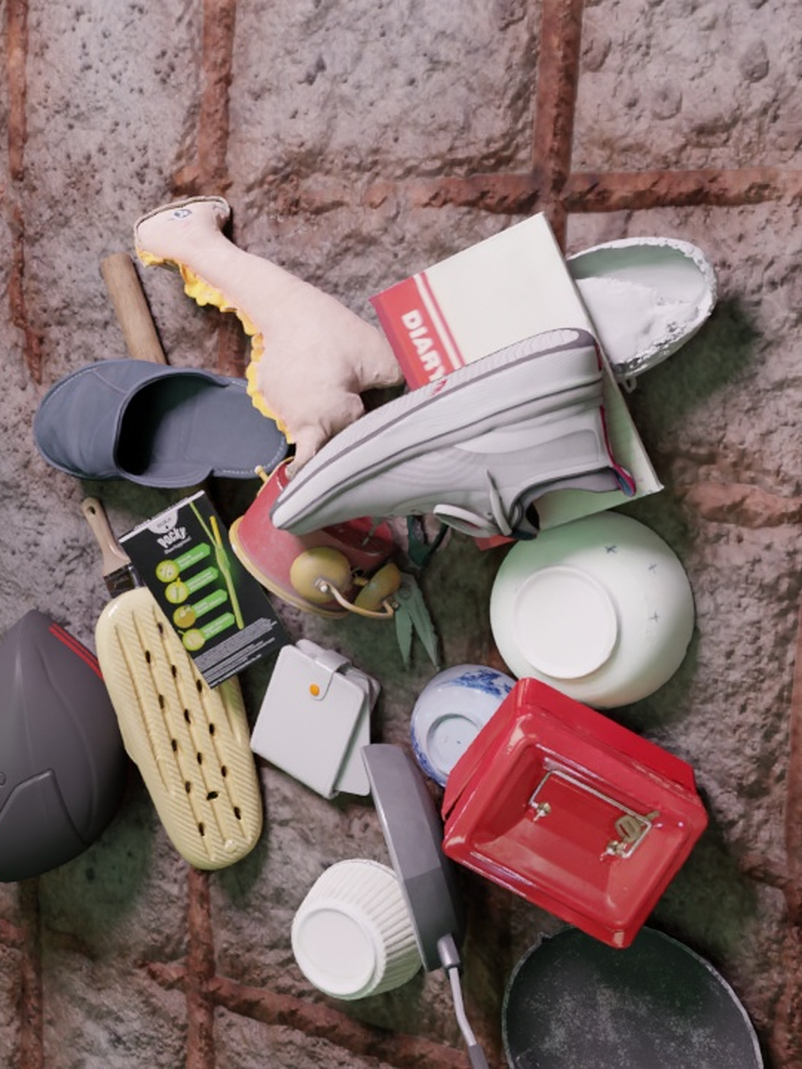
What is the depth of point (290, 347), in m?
1.06
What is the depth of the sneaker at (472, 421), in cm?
96.2
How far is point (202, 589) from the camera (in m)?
1.12
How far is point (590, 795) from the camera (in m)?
0.93
